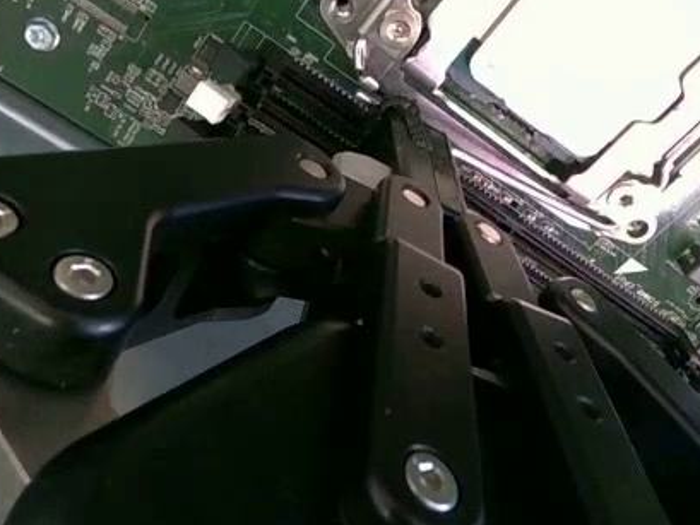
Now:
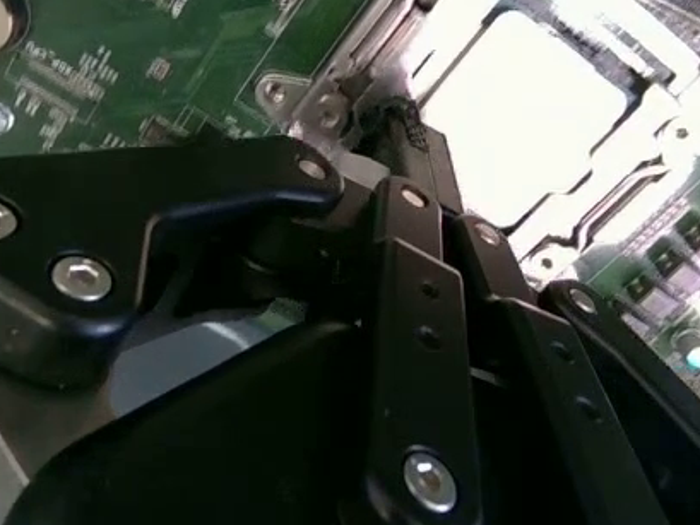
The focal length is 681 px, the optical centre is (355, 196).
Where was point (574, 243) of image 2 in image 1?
[656, 180]
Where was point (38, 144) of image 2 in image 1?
[85, 65]
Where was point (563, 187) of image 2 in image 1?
[649, 115]
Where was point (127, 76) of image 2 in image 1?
out of view
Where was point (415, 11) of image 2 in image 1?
out of view
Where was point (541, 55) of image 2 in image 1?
out of view
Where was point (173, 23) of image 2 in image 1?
out of view
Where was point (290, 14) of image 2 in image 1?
out of view
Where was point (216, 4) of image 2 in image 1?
out of view
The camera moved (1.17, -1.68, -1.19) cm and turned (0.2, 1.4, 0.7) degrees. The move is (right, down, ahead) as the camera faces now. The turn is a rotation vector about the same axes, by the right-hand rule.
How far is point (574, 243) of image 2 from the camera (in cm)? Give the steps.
Match in image 1: (656, 180)
Lens distortion: small
With the camera's turn undone = (656, 180) rotated by (-0.2, -1.4, -0.7) degrees = (636, 179)
Disparity in y = 179 − 243 = -64 px
Pixels from centre = 179 − 196 = -17 px
Depth = (focal length × move down − pixels from centre × move ahead) / disparity = (681 × (-1.68) − (-17) × (-1.19)) / (-64) = (-1144.08 − 20.23) / (-64) = -1164.31 / (-64) = 18.2 cm
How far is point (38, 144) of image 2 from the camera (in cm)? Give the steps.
Match in image 1: (85, 65)
Lens distortion: small
With the camera's turn undone = (85, 65) rotated by (-0.2, -1.4, -0.7) degrees = (64, 70)
Disparity in y = 70 − 144 = -74 px
Pixels from centre = 70 − 196 = -126 px
Depth = (focal length × move down − pixels from centre × move ahead) / disparity = (681 × (-1.68) − (-126) × (-1.19)) / (-74) = (-1144.08 − 149.94) / (-74) = -1294.02 / (-74) = 17.5 cm
